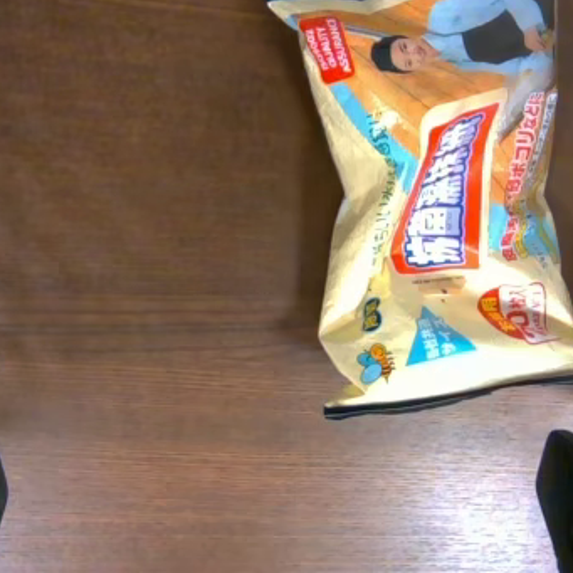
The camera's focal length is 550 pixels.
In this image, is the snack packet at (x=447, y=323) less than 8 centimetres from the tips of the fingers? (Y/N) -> N.
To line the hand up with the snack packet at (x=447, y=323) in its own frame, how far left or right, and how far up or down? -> Right: 8.0 centimetres / down: 6.1 centimetres.
